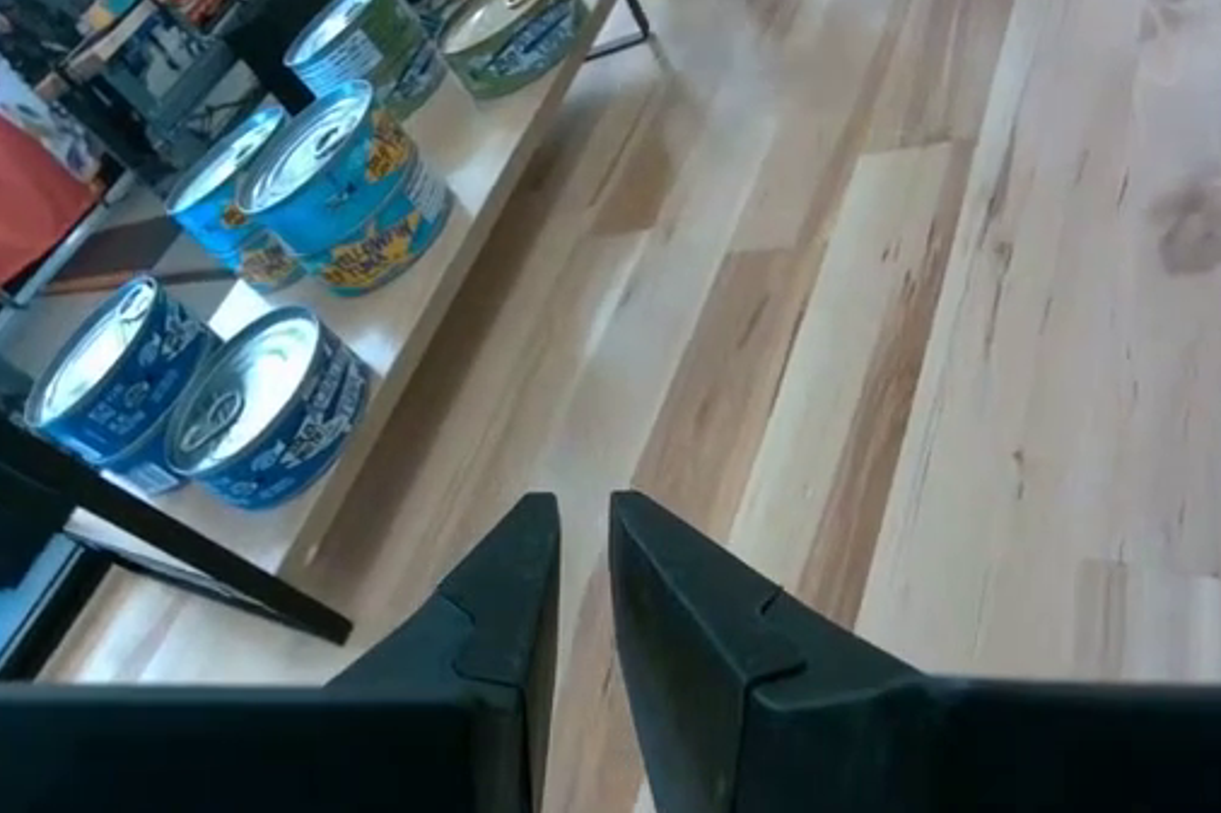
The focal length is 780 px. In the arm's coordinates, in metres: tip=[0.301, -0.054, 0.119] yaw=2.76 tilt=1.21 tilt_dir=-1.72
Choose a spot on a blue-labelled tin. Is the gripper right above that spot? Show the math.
Blue-labelled tin: pixel (269, 408)
Spot straight below the gripper: (844, 803)
Gap right in the image ~ -0.154 m
Gap up in the image ~ 0.146 m
Image right, in the arm's axes = (cos(yaw), sin(yaw)) = (cos(2.76), sin(2.76)) = (-0.928, 0.372)
Image up, in the arm's axes = (-sin(yaw), cos(yaw)) = (-0.372, -0.928)
Move = gap right * image right + gap up * image up = -0.154 * (-0.928, 0.372) + 0.146 * (-0.372, -0.928) = (0.089, -0.193) m
Target = tip + move = (0.301, -0.054) + (0.089, -0.193) = (0.390, -0.247) m
Length of the move = sqrt(0.089**2 + (-0.193)**2) = 0.213 m
Lined up (within 0.02 m)? 0.213 >= 0.02, so no
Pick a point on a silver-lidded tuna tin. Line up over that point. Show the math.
Silver-lidded tuna tin: pixel (510, 30)
Spot straight below the gripper: (844, 803)
Gap right in the image ~ -0.045 m
Gap up in the image ~ 0.369 m
Image right, in the arm's axes = (cos(yaw), sin(yaw)) = (cos(2.76), sin(2.76)) = (-0.928, 0.372)
Image up, in the arm's axes = (-sin(yaw), cos(yaw)) = (-0.372, -0.928)
Move = gap right * image right + gap up * image up = -0.045 * (-0.928, 0.372) + 0.369 * (-0.372, -0.928) = (-0.096, -0.359) m
Target = tip + move = (0.301, -0.054) + (-0.096, -0.359) = (0.205, -0.413) m
Length of the move = sqrt((-0.096)**2 + (-0.359)**2) = 0.372 m
Lined up before the move (within 0.02 m)? 0.372 >= 0.02, so no
